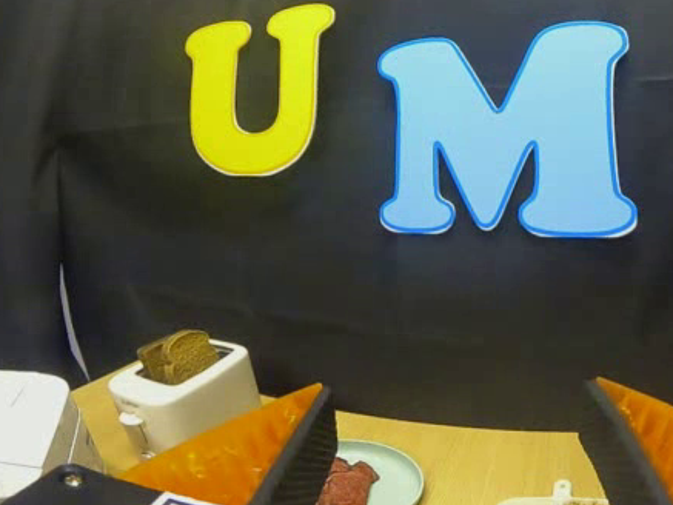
Pixel column 507, row 444 sits 65.9 cm from the camera.
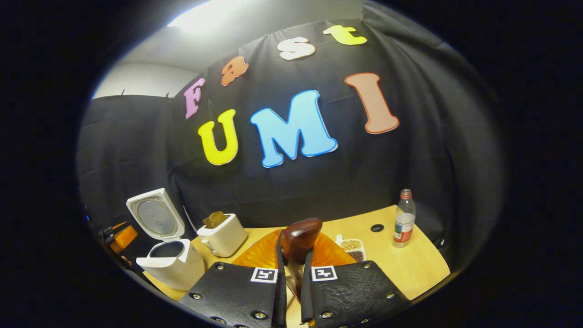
Pixel column 322, row 129 sits 56.9 cm from the camera.
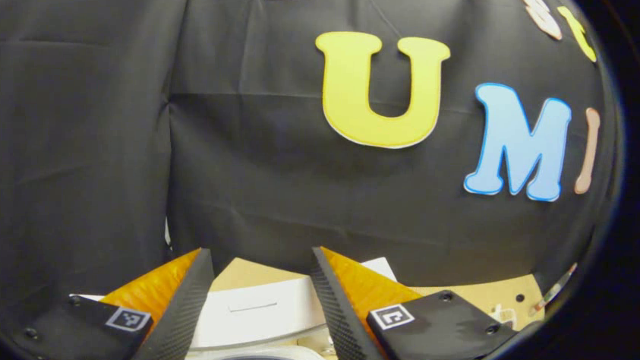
Pixel column 169, row 13 sits 49.8 cm from the camera.
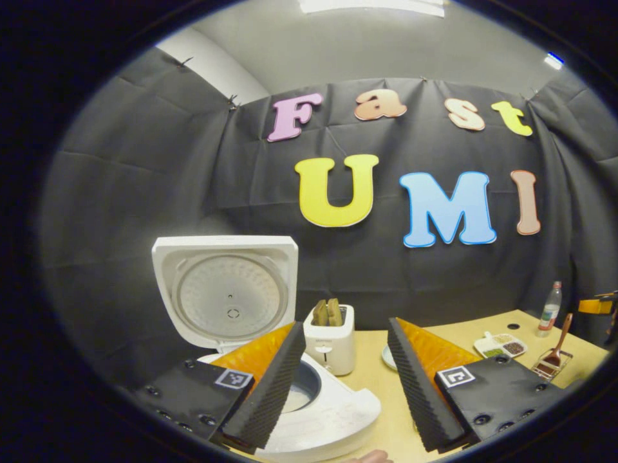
Pixel column 494, row 162 sits 55.1 cm from the camera.
